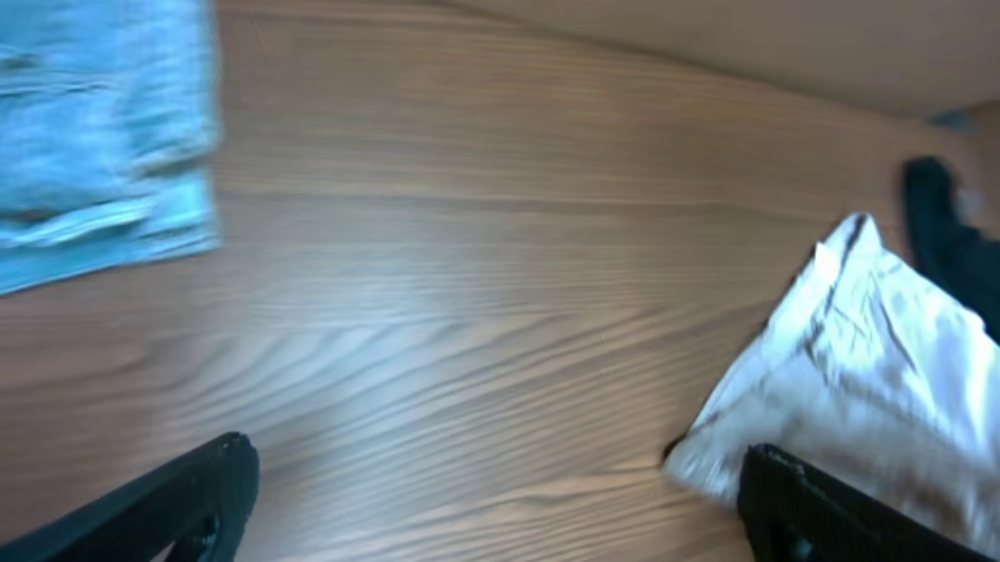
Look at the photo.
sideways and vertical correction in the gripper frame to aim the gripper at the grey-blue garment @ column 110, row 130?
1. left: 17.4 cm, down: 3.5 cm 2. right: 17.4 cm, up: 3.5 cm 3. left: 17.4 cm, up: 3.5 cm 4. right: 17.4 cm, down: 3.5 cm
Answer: 3
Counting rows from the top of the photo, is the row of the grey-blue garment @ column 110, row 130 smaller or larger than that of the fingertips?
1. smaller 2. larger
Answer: 1
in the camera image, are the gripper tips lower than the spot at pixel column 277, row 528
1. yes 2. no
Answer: 2
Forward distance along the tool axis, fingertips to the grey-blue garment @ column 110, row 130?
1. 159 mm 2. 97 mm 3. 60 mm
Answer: 1
